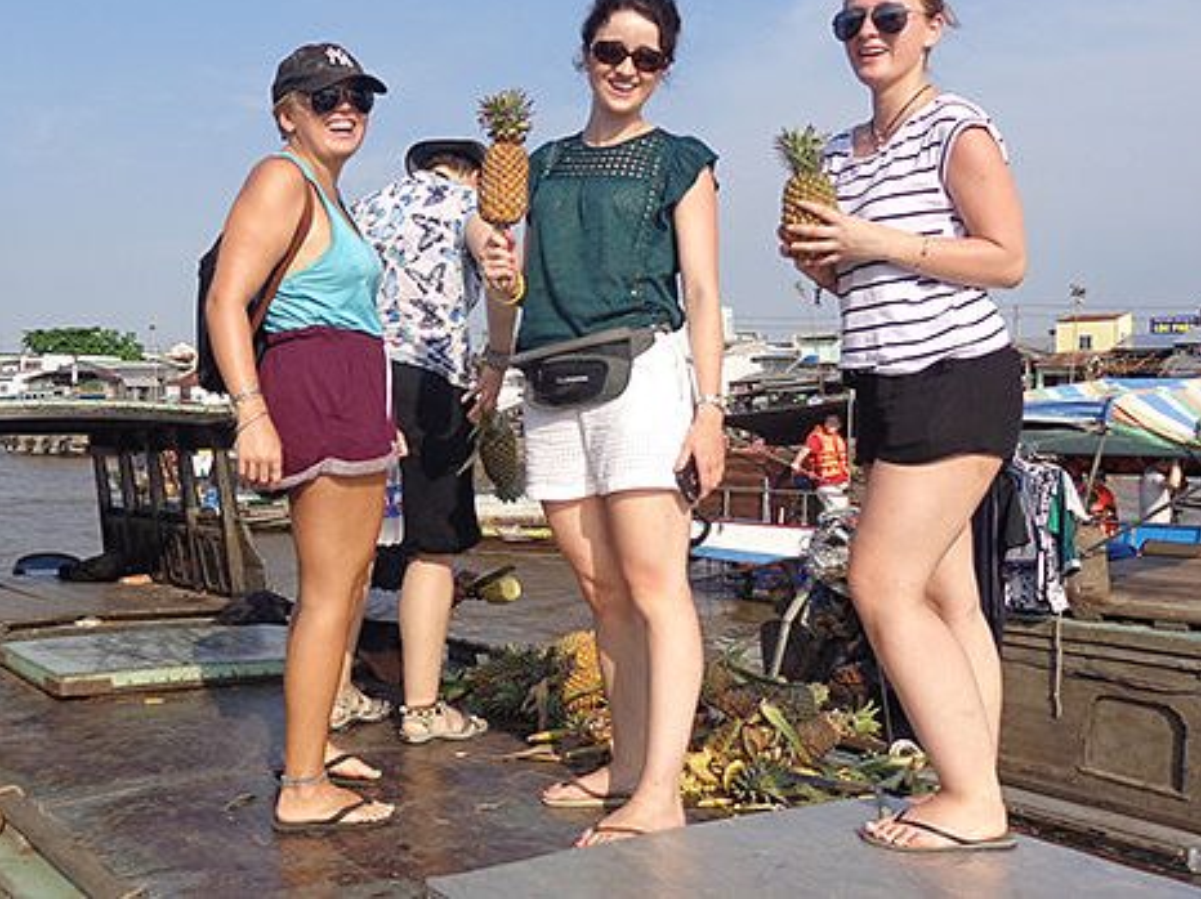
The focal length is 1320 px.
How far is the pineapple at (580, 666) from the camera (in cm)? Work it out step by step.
Edge pixels: (577, 630), (585, 712)
Actual size ≈ 30.4 cm
Size in pixels = √((585 − 577)² + (712 − 630)²) = 82 px
Depth = focal length × actual size ÷ size in pixels = 1320 × 30.4 ÷ 82 = 489.4 cm
